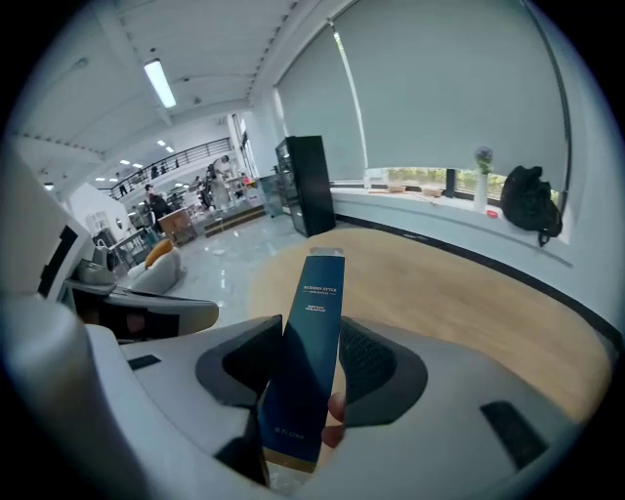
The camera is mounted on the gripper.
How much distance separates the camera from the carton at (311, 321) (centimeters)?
approximately 10.0cm
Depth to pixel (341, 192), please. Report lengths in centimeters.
approximately 167.6cm
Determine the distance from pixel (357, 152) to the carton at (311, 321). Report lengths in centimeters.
approximately 178.1cm
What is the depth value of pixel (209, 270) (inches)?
approximately 55.6in
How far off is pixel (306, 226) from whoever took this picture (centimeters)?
approximately 154.8cm
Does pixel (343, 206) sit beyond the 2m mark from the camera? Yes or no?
no
